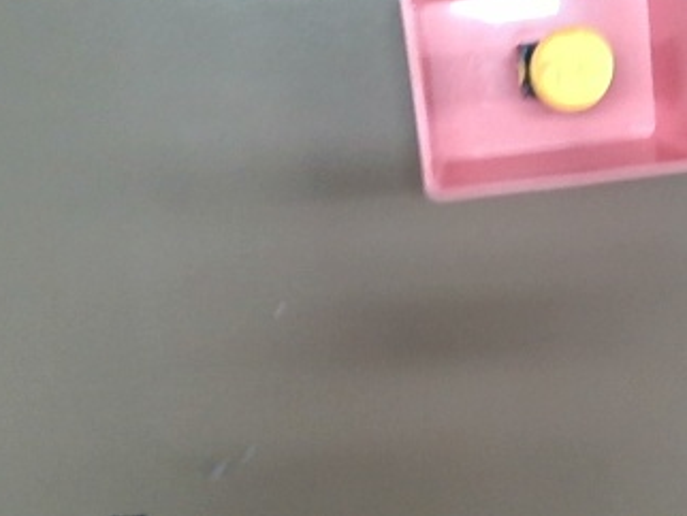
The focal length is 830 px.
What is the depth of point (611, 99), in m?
0.472
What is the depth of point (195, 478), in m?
0.509
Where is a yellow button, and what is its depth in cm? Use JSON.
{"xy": [570, 65], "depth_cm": 38.6}
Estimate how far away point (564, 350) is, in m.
0.503
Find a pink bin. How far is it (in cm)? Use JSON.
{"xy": [489, 139], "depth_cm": 47.3}
